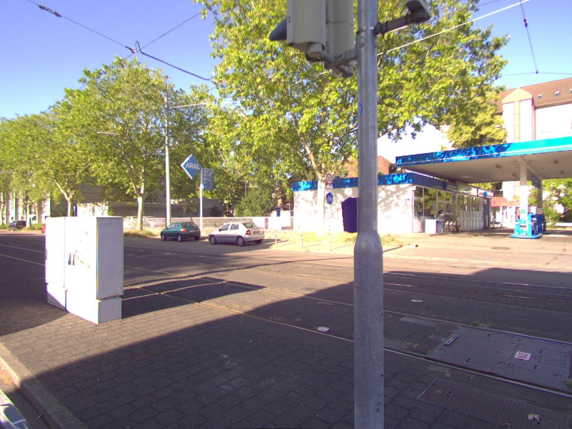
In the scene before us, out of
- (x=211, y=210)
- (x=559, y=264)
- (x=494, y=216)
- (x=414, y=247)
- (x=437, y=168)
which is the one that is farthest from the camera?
(x=211, y=210)

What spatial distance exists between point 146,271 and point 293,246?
11424 mm

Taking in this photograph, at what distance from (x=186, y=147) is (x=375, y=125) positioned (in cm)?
3467

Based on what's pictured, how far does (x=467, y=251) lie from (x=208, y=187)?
877 inches

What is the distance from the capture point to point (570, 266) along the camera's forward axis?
11.7m

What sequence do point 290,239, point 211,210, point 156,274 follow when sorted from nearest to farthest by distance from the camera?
point 156,274 < point 290,239 < point 211,210

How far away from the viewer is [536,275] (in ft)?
29.8

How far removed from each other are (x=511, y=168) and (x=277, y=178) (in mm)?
36944

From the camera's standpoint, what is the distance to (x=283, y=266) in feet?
33.0

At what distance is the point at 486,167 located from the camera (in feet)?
80.1

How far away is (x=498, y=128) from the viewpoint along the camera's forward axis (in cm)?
6003

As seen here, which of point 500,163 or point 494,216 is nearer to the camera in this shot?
point 500,163

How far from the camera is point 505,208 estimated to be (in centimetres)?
5156

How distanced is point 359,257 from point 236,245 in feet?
32.2

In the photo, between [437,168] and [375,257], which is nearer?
[375,257]

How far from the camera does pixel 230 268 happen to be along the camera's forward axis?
32.3ft

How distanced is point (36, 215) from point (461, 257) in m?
71.1

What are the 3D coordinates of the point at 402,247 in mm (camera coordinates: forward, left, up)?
(17684, -5659, -1594)

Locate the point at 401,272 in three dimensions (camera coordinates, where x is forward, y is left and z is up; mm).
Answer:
(9038, -2887, -1420)

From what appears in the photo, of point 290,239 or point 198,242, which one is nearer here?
point 290,239

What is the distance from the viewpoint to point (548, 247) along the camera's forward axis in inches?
634

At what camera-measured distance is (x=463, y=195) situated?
3258cm

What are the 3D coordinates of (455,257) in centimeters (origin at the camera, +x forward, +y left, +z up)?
(1418, -662, -164)
